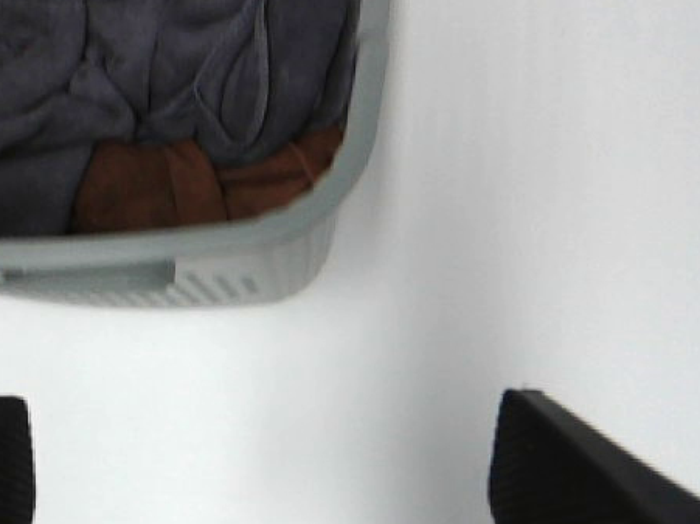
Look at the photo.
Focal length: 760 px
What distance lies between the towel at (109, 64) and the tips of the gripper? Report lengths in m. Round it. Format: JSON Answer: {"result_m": 0.33}
